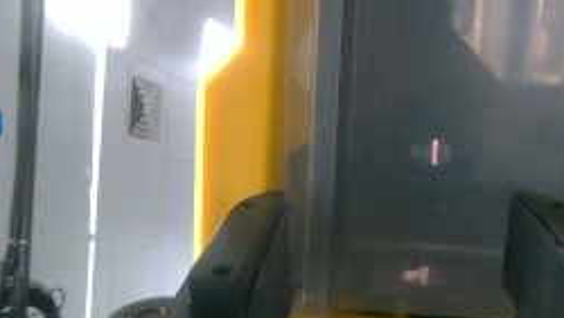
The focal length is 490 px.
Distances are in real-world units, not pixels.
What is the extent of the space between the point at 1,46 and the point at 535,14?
244.3 cm

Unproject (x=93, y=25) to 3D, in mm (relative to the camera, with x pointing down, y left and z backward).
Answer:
(-684, 963, -2754)

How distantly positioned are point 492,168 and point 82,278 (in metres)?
2.839

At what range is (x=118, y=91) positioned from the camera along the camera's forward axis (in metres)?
2.918

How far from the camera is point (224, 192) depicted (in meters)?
0.103

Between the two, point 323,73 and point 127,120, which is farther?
point 127,120

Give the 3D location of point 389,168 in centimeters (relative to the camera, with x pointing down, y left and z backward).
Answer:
(0.2, -2.2, -9.7)

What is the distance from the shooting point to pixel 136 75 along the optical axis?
3057 millimetres

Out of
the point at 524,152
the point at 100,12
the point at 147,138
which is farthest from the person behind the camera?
the point at 147,138

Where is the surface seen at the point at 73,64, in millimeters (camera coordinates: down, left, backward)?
(-463, 1022, -2631)

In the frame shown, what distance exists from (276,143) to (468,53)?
4.3 centimetres

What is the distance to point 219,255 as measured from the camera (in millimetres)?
73

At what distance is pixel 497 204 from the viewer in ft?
0.305

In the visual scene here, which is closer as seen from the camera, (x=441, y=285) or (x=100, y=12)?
(x=441, y=285)

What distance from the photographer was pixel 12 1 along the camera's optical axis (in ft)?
7.239

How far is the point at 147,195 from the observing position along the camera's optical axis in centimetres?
312.7

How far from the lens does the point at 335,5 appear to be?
0.091 metres

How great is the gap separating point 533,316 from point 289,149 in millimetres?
56

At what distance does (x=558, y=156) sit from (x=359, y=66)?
4.3 centimetres

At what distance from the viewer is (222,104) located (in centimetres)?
10.7

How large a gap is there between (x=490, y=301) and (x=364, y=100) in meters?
0.047

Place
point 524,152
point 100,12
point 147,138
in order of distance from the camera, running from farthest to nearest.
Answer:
point 147,138
point 100,12
point 524,152

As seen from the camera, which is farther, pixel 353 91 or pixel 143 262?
pixel 143 262
